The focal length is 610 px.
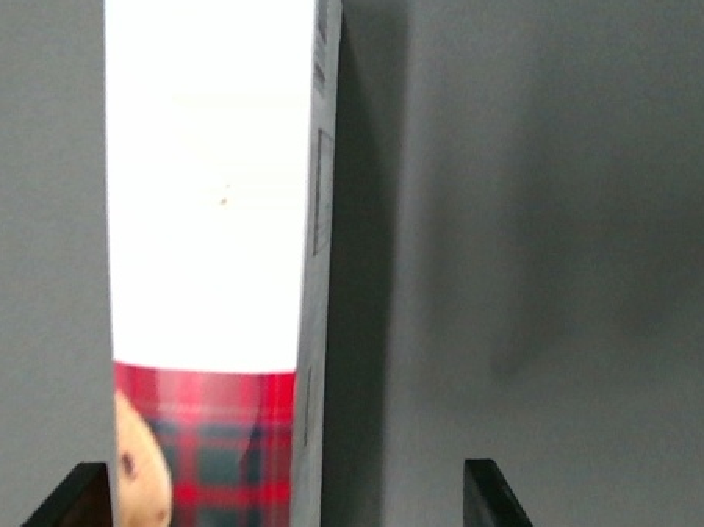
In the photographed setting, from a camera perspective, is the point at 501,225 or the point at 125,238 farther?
the point at 501,225

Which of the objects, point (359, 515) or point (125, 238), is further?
point (359, 515)

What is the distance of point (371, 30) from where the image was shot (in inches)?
7.42

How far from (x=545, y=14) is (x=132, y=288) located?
14.6 centimetres

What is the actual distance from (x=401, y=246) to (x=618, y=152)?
7.2cm

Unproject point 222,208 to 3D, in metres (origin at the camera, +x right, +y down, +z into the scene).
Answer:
(-0.024, -0.010, 0.114)

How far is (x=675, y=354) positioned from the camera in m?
0.198

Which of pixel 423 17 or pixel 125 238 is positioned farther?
pixel 423 17

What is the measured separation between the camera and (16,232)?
0.205m

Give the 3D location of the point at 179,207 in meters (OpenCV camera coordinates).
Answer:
(-0.033, -0.011, 0.114)

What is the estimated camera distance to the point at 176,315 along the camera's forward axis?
0.380 feet

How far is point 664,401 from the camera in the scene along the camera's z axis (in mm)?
200

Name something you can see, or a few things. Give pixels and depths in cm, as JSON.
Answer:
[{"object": "red cookie box", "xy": [215, 197], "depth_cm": 11.3}]

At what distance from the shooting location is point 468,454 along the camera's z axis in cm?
20.7

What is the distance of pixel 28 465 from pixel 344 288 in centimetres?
13.5

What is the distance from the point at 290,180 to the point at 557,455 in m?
0.146

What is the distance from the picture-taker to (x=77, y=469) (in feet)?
0.449

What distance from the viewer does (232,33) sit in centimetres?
11.0
